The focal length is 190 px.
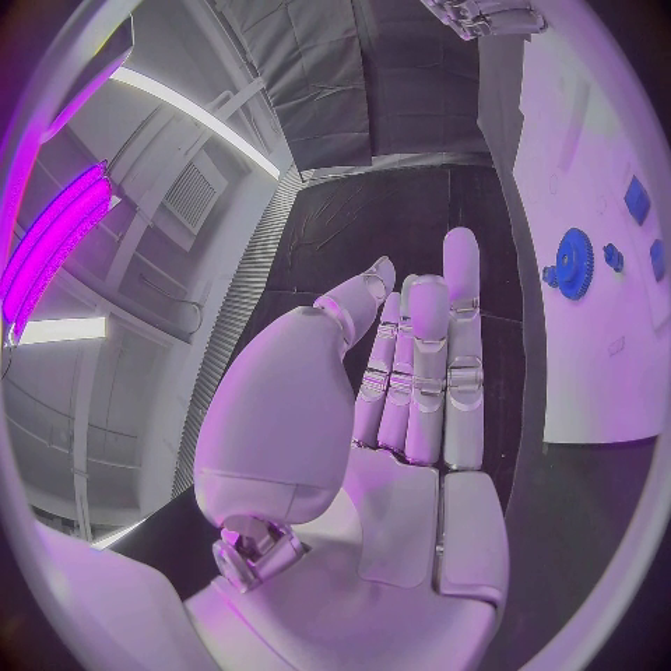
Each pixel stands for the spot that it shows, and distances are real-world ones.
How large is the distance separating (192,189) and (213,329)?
1137mm

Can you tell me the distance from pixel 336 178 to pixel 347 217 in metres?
0.41

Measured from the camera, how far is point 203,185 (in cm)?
132.4

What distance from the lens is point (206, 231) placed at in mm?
1501

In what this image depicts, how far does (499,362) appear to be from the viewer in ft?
1.82

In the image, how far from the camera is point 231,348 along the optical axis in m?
1.06

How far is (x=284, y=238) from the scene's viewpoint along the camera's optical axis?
1.18 metres

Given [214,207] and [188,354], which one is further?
[214,207]

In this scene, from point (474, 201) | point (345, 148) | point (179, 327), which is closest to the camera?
point (474, 201)

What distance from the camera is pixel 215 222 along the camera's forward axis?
1543mm

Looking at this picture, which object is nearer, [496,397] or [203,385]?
[496,397]

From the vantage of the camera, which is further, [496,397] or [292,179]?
[292,179]

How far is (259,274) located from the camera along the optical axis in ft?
3.83

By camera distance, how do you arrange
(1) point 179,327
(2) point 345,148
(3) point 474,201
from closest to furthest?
(3) point 474,201 → (2) point 345,148 → (1) point 179,327

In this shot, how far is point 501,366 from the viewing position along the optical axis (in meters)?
0.55

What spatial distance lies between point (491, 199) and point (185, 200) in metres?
2.29

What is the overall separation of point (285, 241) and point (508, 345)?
1273 millimetres

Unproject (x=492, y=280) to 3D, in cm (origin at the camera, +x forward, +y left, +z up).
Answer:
(62.2, -63.5, 18.7)

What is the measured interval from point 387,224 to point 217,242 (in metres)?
1.55

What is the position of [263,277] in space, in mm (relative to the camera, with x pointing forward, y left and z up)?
(1136, 484, 303)

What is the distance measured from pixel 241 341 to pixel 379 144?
1289mm

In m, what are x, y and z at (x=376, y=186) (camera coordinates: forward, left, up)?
(0.993, -0.224, 0.720)

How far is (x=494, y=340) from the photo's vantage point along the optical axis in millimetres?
584
